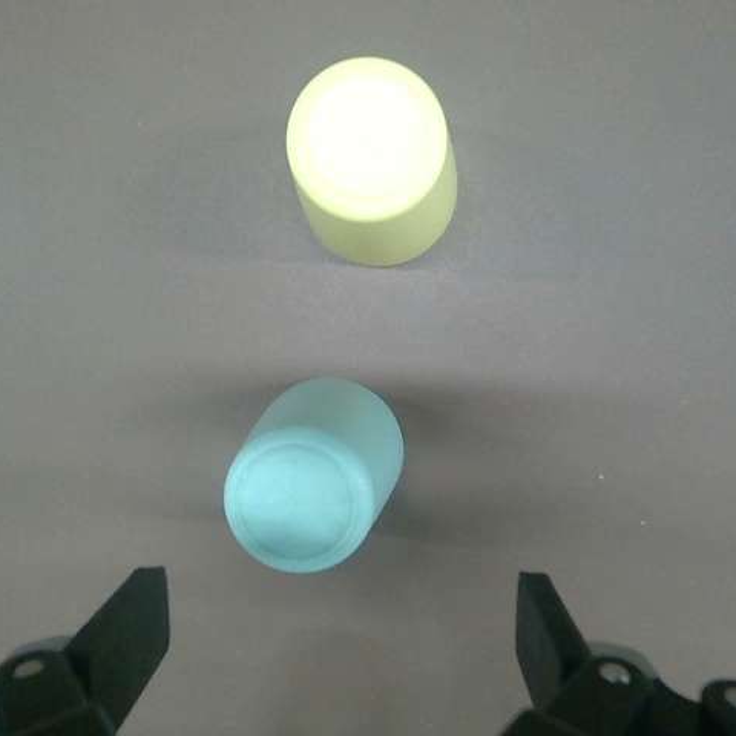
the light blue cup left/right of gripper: left
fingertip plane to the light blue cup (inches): 2
